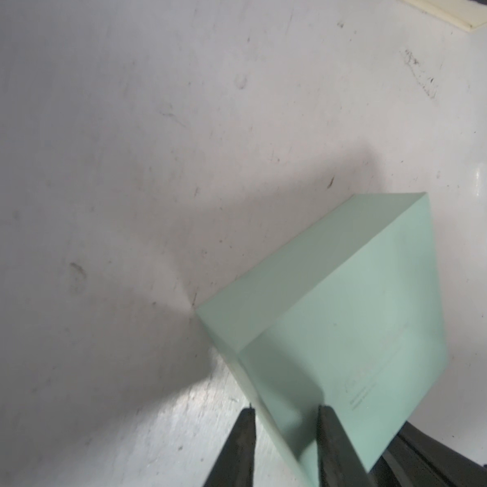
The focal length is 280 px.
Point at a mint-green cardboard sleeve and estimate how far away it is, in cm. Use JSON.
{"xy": [326, 329], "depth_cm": 9.2}
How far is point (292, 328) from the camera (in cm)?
8.4
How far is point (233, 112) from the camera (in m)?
0.10
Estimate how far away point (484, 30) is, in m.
0.19
